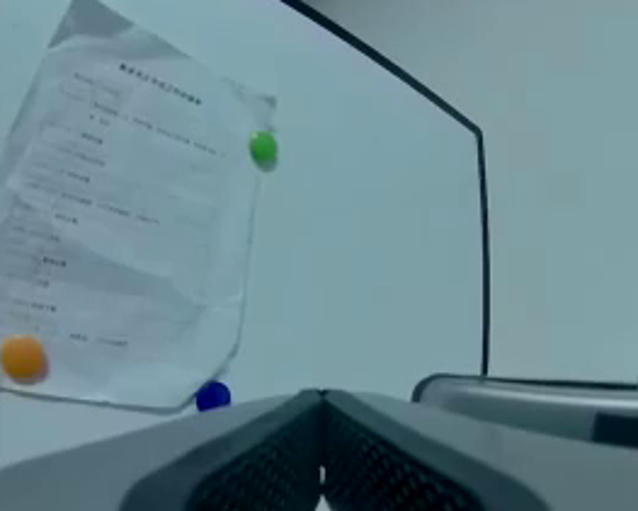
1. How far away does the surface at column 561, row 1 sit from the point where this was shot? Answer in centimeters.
Roughly 78.1 cm.
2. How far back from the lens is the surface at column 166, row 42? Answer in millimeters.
Roughly 274 mm.
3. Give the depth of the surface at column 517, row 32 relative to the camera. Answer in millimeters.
Roughly 860 mm.
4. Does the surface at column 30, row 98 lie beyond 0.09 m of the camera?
Yep.
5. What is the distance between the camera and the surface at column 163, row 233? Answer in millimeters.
Roughly 279 mm.
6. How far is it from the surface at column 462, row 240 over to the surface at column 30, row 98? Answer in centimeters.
Roughly 56.3 cm.
